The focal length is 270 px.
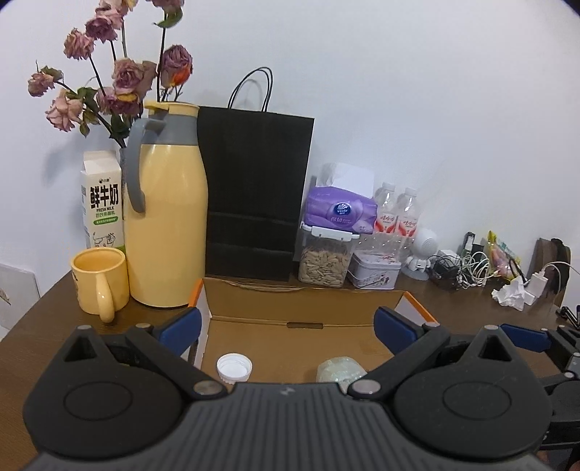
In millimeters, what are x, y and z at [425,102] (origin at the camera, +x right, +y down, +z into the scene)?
(355, -363, 569)

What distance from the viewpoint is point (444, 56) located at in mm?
522

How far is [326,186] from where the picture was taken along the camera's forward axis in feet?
1.816

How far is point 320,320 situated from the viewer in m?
0.416

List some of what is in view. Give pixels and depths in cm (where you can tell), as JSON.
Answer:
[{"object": "white bottle cap", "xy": [234, 367], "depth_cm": 28.6}, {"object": "yellow thermos", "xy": [167, 217], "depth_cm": 35.2}, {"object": "crumpled clear plastic wad", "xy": [341, 370]}, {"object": "open cardboard box", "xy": [290, 308], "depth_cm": 40.3}]

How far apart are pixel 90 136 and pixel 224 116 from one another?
37.9cm

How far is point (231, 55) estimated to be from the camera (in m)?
0.490

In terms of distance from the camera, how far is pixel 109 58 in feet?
1.445

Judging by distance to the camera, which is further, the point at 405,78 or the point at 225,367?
the point at 405,78

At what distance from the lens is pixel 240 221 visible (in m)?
0.513

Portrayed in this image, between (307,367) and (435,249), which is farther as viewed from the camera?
(435,249)

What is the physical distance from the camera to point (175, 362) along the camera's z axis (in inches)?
2.76

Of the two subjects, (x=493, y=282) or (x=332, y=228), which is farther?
(x=493, y=282)

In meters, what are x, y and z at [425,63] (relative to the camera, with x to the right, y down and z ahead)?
(0.361, -0.469, 0.530)

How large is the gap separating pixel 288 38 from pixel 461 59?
50.6 centimetres

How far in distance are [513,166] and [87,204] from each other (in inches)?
46.15

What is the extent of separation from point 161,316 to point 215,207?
0.230 m

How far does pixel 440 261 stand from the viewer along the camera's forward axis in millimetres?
670
